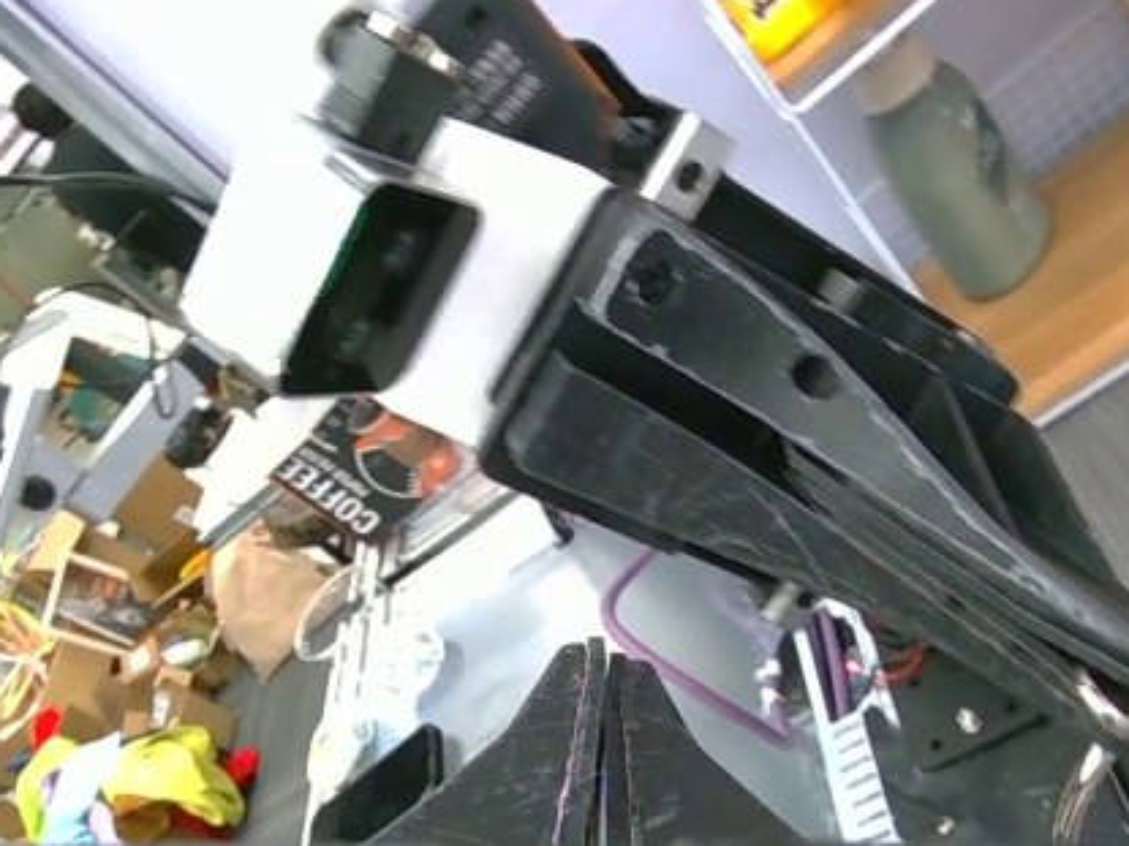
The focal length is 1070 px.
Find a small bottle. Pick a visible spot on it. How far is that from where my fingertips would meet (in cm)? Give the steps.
Where the fingertips would meet: at (601, 682), depth ≈ 14.9 cm
Small bottle: at (958, 180), depth ≈ 60.8 cm
Forward = object depth − fingertip depth = 60.8 − 14.9 = 45.9 cm
Right of the fingertips ≈ 19.6 cm
Down from the fingertips ≈ -23.2 cm
Distance = √(forward² + right² + down²) = √(45.9² + 19.6² + (-23.2)²) = 55.0 cm
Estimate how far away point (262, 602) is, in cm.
272.9
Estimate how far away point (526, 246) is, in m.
0.197
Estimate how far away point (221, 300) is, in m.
0.174
